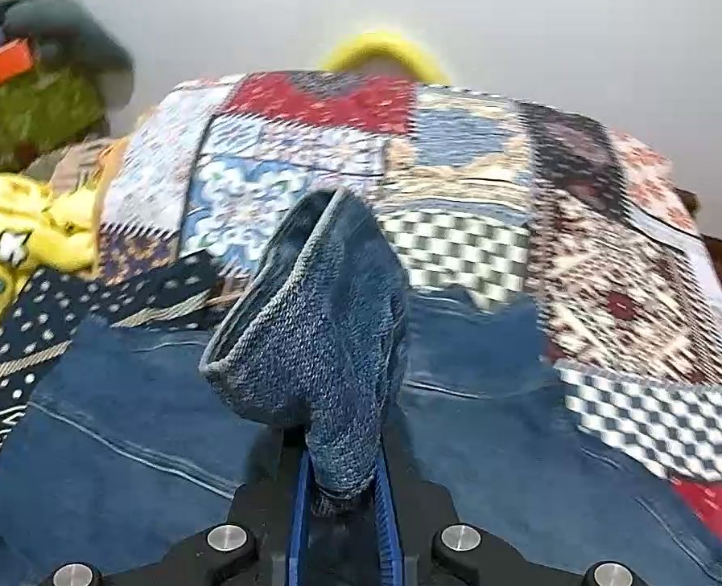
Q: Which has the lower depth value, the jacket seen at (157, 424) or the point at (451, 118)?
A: the jacket seen at (157, 424)
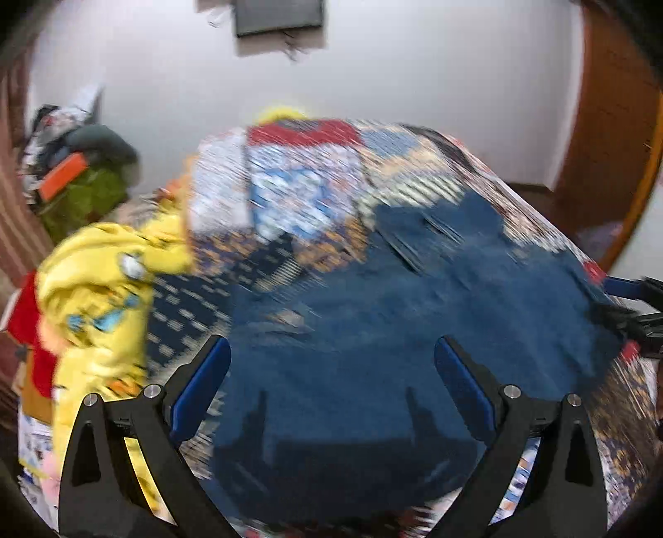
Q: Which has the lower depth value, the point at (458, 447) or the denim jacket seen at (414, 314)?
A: the point at (458, 447)
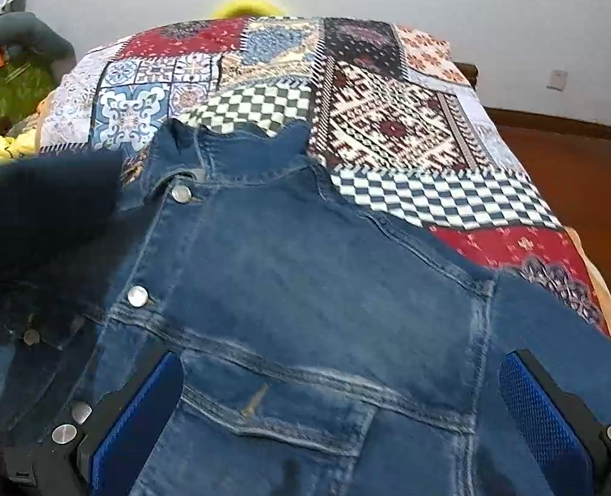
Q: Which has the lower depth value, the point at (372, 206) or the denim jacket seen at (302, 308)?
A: the denim jacket seen at (302, 308)
